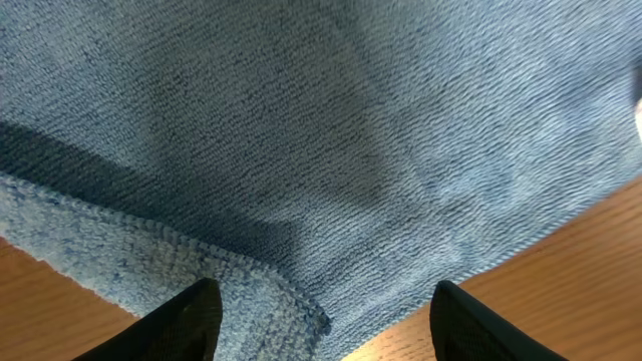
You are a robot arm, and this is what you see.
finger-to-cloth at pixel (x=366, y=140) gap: 2 in
